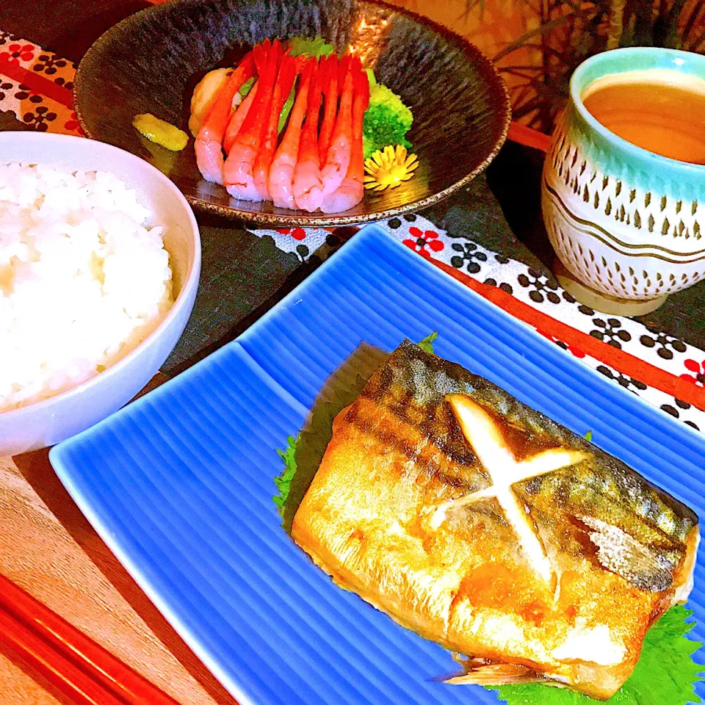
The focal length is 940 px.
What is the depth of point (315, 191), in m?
0.427
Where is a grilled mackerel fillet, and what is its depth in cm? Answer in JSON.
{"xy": [495, 529], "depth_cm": 31.3}
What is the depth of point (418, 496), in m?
0.318
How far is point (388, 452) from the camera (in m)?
0.324
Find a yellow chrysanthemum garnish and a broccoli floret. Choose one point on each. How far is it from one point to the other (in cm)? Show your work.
Yellow chrysanthemum garnish: at (389, 167), depth ≈ 45.5 cm
Broccoli floret: at (385, 120), depth ≈ 47.0 cm
Gap across the image ≈ 2.7 cm
Depth gap = 47.0 - 45.5 = 1.5 cm
Total distance = √(gap across the image² + depth gap²) = √(2.7² + 1.5²) = 3.1 cm
